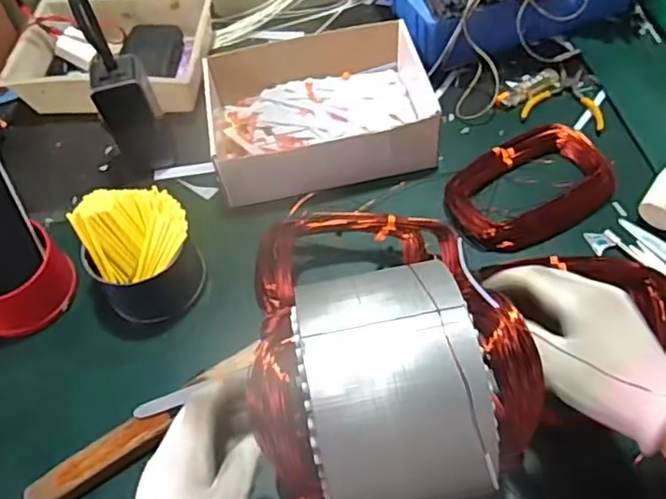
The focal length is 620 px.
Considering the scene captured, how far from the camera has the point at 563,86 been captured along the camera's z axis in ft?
2.481

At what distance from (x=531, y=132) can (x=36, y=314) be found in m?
0.559

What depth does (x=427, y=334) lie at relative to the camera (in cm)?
36.1

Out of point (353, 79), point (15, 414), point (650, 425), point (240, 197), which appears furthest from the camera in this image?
point (353, 79)

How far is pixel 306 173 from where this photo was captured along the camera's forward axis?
665 mm

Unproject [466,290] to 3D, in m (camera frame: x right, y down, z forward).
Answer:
(0.085, 0.026, 0.392)

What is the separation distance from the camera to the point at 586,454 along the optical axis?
0.506 meters

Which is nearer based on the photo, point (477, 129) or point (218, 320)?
point (218, 320)

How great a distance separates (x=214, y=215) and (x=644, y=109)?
0.511 m

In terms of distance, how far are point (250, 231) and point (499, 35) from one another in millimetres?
418

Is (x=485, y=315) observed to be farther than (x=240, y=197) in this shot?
No

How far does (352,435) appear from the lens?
0.345 meters

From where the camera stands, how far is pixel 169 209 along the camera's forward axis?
589 millimetres

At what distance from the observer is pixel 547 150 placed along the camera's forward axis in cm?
67.7

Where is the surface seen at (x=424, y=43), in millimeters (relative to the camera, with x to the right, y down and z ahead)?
(117, -264, 788)

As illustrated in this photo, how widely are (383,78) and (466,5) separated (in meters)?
0.130

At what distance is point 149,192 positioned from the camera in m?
0.603

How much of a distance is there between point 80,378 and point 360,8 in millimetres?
628

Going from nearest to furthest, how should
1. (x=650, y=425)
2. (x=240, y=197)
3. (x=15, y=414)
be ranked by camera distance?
(x=650, y=425)
(x=15, y=414)
(x=240, y=197)

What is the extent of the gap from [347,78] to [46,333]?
45.5cm

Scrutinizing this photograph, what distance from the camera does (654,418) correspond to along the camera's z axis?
0.366 meters

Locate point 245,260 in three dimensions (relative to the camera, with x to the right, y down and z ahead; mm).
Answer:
(-92, 11, 646)

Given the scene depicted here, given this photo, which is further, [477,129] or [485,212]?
[477,129]
